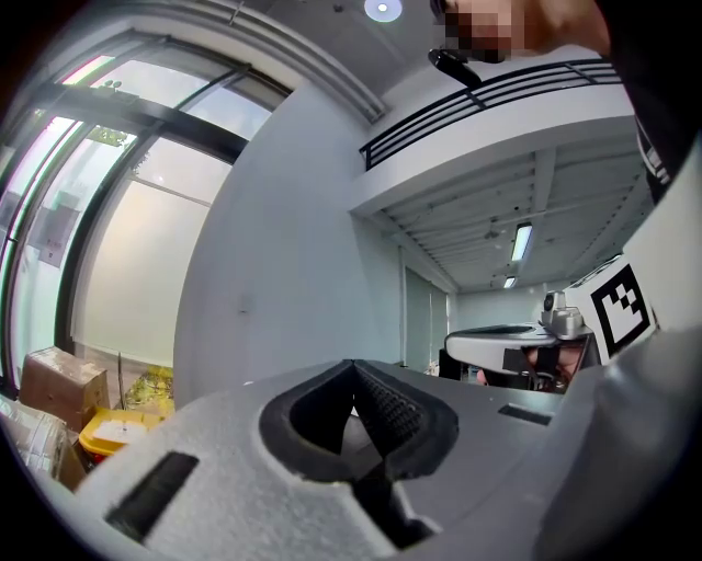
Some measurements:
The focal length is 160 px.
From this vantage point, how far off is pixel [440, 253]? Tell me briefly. Roughly 3.03 m from the viewpoint.
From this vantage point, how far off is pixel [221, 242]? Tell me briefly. Roughly 0.83 m from the viewpoint.
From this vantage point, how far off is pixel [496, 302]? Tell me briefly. Roughly 3.99 m from the viewpoint.
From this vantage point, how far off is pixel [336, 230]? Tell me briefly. Roughly 1.57 m from the viewpoint.
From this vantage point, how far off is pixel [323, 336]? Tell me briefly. Roughly 1.26 m from the viewpoint.
